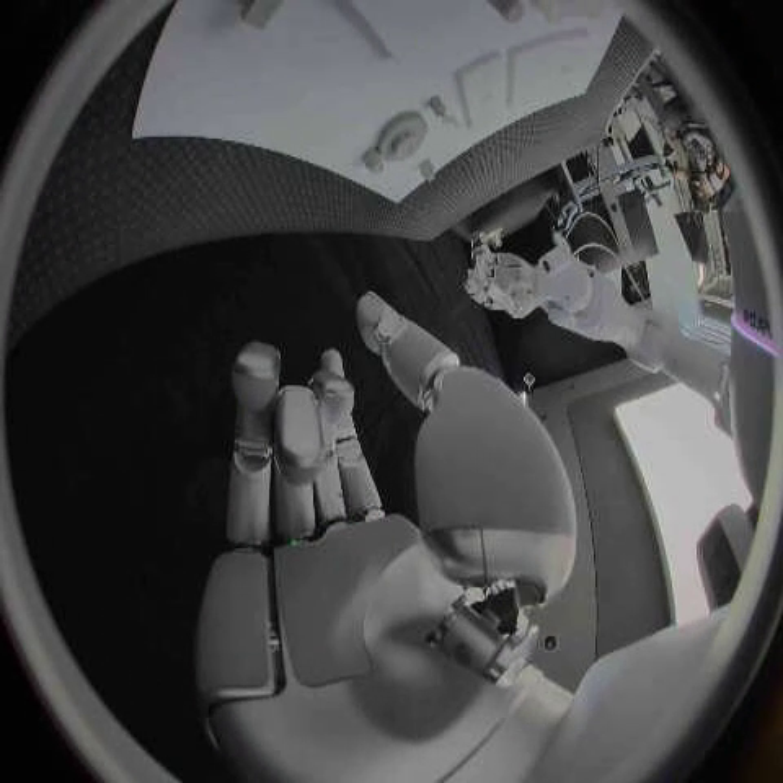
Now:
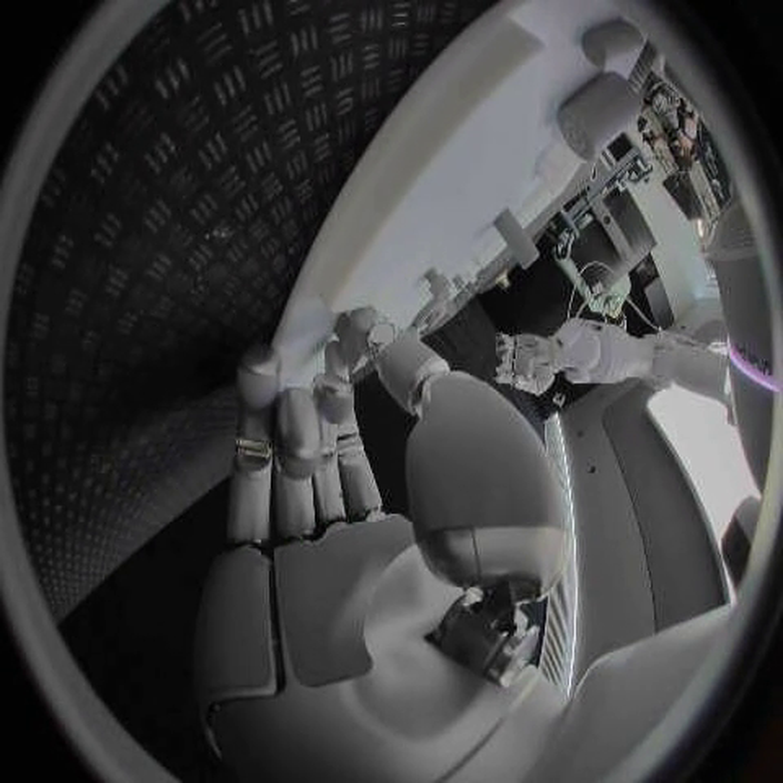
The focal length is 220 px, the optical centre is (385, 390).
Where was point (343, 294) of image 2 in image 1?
moved
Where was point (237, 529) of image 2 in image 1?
on the gripper
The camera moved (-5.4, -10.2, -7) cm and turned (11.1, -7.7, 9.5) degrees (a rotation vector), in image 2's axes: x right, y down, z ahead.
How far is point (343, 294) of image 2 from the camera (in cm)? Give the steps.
Match in image 1: it moved, so can't triangulate
Estimated depth ≈ 8.0 cm
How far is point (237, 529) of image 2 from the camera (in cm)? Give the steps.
Match in image 1: it moves with the camera, so can't triangulate
Estimated depth ≈ 7.0 cm
